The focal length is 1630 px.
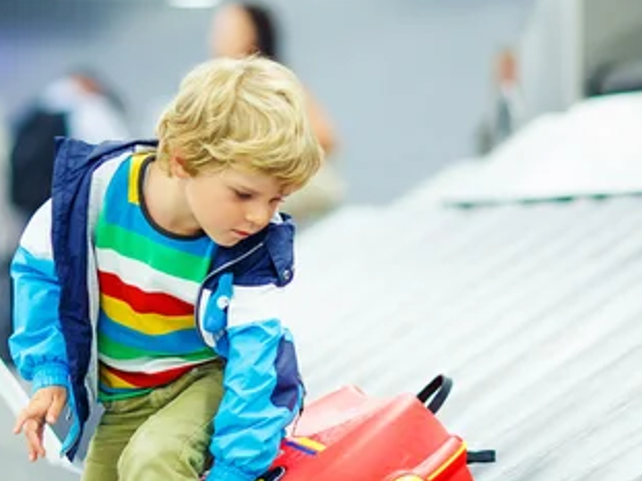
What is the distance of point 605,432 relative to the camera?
2606 mm

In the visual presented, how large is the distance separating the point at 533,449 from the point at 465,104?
1153 cm

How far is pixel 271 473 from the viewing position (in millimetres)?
2300

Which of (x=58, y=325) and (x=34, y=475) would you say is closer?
(x=58, y=325)

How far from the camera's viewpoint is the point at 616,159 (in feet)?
15.4

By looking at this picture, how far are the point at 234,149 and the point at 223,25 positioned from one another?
346 centimetres

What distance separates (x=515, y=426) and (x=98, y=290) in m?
0.83

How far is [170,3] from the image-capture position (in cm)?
1285

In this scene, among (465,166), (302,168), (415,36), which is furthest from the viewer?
(415,36)

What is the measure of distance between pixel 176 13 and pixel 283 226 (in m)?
11.1

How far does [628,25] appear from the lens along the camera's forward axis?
20.1 ft

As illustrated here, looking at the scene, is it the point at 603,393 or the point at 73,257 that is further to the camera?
the point at 603,393

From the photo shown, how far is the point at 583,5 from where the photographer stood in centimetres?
604

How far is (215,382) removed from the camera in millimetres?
2376

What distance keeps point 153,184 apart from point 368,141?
458 inches

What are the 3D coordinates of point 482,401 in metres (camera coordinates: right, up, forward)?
(0.30, -0.30, 3.01)

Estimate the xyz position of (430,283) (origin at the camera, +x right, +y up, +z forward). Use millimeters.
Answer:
(273, -108, 4058)

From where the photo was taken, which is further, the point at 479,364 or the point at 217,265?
the point at 479,364

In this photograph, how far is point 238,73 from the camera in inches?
86.6

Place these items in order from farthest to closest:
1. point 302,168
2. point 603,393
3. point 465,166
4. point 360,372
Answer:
point 465,166, point 360,372, point 603,393, point 302,168

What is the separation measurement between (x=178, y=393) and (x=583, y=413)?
74 centimetres

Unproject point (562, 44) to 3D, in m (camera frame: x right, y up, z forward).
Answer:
(0.90, 0.73, 6.08)

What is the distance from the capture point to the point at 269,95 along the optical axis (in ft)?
7.15
